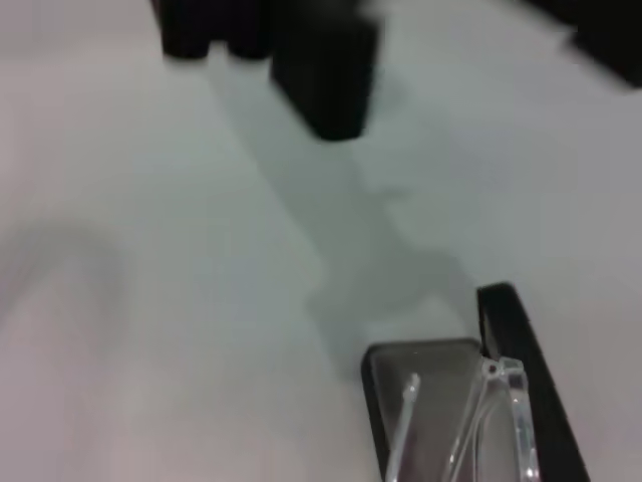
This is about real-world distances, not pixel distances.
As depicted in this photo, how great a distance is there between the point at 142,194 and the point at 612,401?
0.307 meters

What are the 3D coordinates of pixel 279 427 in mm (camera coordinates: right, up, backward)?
(-25, -95, -313)

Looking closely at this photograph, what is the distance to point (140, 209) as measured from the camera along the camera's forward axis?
0.376m

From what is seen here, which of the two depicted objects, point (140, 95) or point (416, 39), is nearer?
point (140, 95)

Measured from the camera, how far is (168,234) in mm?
370

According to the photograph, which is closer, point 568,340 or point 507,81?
point 568,340

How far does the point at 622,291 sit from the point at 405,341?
157mm

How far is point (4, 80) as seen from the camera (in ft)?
1.368

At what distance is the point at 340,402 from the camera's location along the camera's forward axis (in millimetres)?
327

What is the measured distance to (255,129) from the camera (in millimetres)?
434

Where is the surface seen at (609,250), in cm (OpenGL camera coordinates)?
(19.2, -0.5, -41.8)

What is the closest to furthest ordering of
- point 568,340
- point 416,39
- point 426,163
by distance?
point 568,340 < point 426,163 < point 416,39

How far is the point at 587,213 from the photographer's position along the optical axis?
434mm

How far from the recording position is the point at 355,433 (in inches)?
12.54

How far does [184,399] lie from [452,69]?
345 mm

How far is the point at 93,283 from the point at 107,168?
8.7cm

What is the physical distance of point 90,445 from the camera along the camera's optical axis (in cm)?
29.1

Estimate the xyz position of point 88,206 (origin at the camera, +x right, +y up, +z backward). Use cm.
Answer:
(-14.5, 2.2, -37.1)

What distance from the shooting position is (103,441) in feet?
0.961

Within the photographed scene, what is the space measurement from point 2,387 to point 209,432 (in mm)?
103

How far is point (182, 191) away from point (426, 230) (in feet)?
0.531

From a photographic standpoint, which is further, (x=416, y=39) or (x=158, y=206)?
(x=416, y=39)

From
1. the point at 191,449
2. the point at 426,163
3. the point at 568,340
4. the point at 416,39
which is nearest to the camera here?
the point at 191,449
